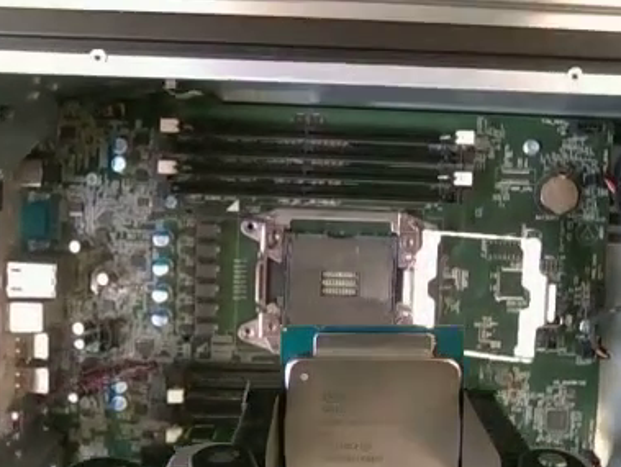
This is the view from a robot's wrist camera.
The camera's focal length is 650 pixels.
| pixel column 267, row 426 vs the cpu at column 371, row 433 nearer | pixel column 267, row 426 |
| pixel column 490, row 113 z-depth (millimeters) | 334 |
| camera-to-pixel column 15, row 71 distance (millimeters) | 184 |
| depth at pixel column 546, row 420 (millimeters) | 351 |
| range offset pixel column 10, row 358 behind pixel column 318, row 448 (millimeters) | 162 |
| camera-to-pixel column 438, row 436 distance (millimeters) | 157 |
